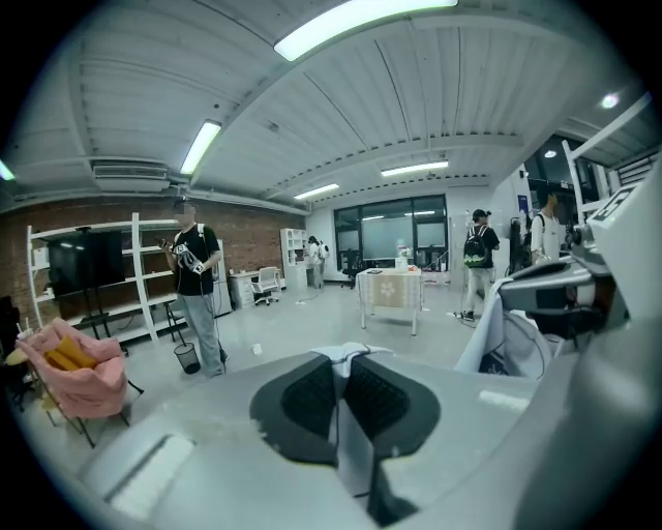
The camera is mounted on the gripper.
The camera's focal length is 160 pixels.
Where in the image can you see any table? If something is missing from the image, reply "skip". (391, 294)
distance camera the spot at (234, 330)
(Unit: metres) 2.05 metres.
Need the camera-distance difference: the spot at (242, 320) minus the spot at (395, 343). (Unit: metres) 0.80 metres.
